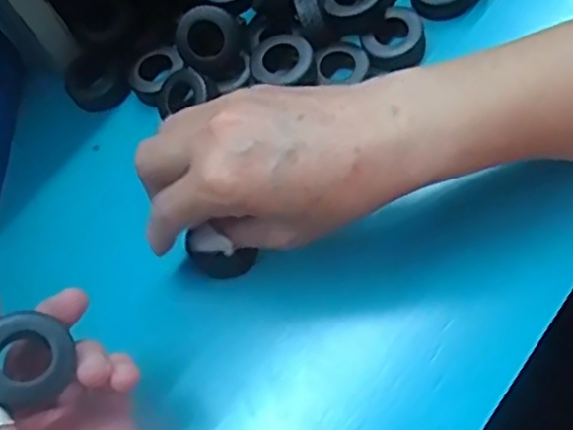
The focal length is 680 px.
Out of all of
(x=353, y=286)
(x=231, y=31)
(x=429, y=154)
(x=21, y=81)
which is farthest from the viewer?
(x=21, y=81)

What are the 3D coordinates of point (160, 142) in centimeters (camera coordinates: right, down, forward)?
(-5.8, -3.3, 30.9)

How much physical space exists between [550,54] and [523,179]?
74 mm

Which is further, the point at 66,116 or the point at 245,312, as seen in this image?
the point at 66,116

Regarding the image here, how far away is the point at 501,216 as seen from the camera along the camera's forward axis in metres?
0.346

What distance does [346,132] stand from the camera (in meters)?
0.285

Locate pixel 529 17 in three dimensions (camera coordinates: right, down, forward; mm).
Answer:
(150, -122, 416)

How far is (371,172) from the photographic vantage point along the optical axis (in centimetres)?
28.4

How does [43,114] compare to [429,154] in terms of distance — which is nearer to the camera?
[429,154]

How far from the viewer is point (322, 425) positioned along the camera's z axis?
0.316 m

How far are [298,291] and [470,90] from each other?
13.9 cm

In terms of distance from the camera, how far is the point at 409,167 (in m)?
0.283

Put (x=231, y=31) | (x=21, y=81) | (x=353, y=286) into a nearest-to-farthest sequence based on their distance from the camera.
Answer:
(x=353, y=286), (x=231, y=31), (x=21, y=81)

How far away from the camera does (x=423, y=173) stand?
28.3 cm

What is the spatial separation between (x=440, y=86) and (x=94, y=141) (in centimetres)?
24.2

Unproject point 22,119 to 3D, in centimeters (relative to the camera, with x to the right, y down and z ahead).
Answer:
(-17.3, -6.2, 44.4)

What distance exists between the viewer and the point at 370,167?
0.283 meters

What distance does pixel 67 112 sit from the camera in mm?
449

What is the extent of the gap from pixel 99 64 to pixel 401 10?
0.199 m

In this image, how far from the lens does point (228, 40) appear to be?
0.410m

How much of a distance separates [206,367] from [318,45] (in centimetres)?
20.0

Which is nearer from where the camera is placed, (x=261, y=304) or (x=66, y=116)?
(x=261, y=304)

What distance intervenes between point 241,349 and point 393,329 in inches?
3.37
